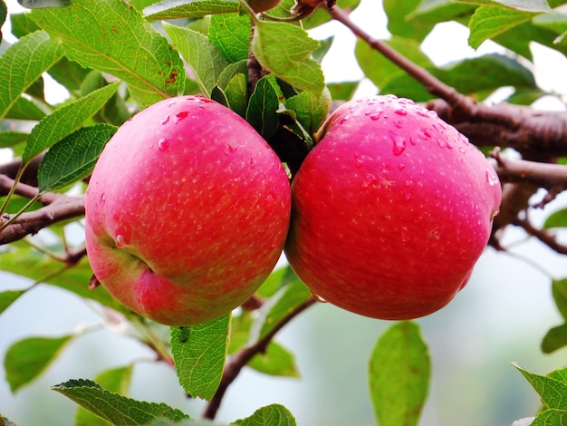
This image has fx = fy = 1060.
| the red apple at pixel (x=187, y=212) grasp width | 2.9 inches. |
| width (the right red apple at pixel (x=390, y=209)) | 2.9 inches. |
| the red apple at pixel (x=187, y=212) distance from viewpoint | 13.1 inches. |
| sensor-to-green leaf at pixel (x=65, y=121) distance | 16.2 inches. |
